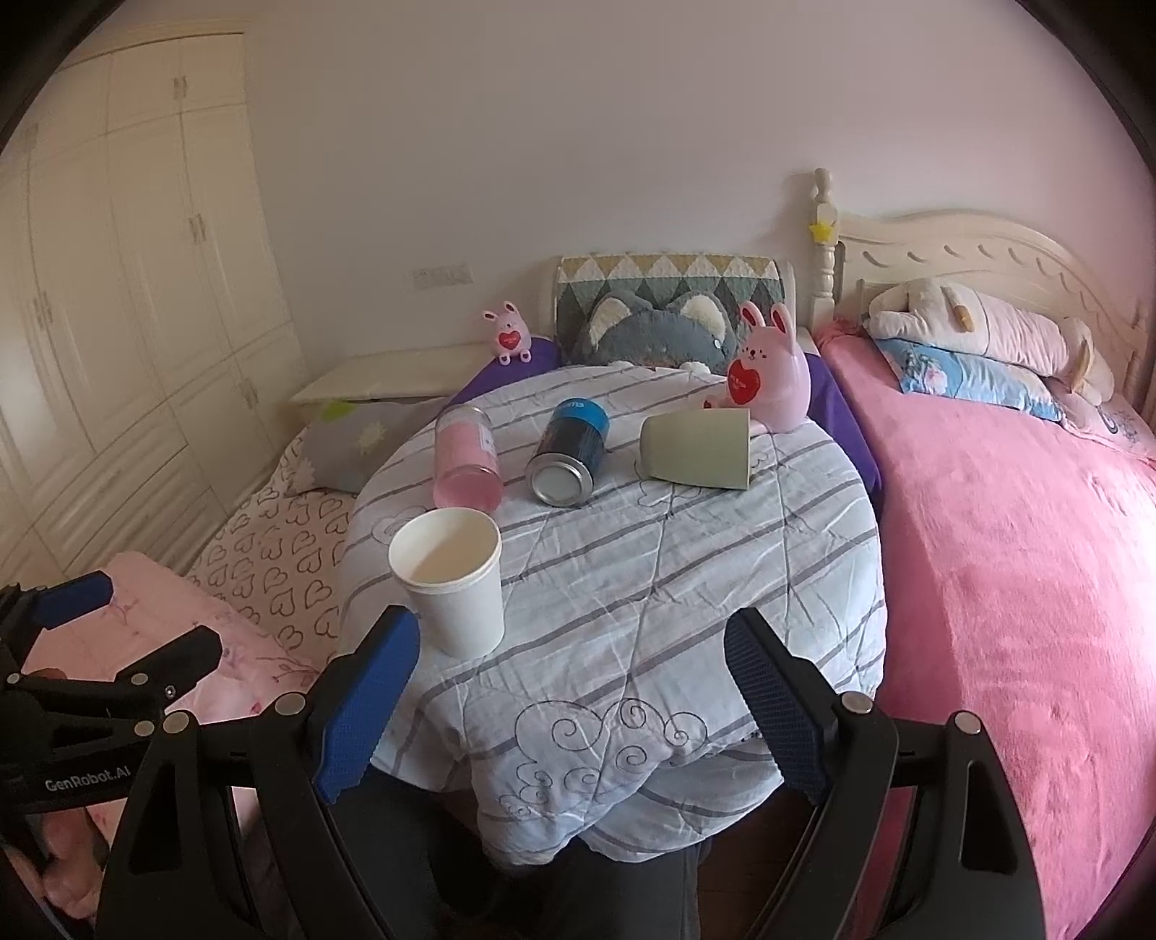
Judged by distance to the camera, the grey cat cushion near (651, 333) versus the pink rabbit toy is farther.
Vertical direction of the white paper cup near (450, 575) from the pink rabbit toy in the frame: down
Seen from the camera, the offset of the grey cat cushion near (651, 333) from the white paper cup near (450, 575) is 11 inches to the right, 17 inches up and 31 inches forward.
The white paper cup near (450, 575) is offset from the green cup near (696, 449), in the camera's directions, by 7 inches to the left, 3 inches down and 5 inches back.
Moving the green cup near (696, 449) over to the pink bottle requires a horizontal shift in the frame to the left.
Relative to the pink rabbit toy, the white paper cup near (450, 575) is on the left in the image.
